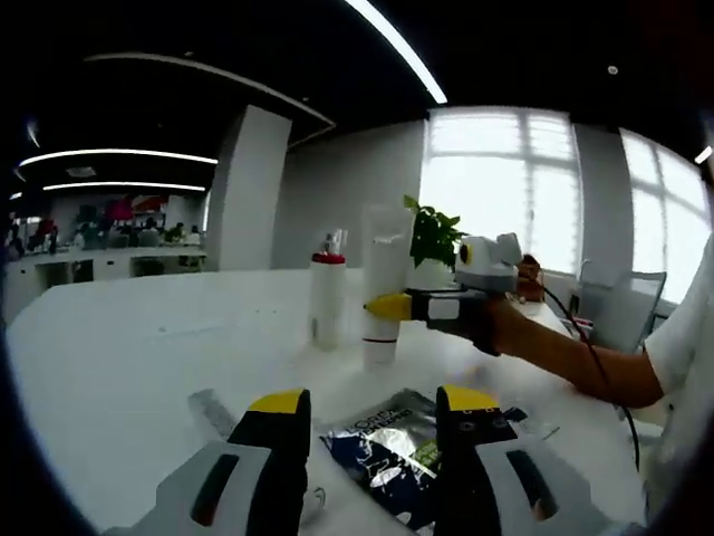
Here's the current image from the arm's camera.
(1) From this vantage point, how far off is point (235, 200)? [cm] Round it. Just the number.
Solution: 224
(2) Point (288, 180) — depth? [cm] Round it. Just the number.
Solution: 343
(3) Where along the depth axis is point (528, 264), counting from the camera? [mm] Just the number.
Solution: 965
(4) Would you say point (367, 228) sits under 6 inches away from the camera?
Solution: no
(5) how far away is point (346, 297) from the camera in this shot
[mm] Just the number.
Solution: 656
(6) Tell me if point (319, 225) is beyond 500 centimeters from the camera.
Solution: no
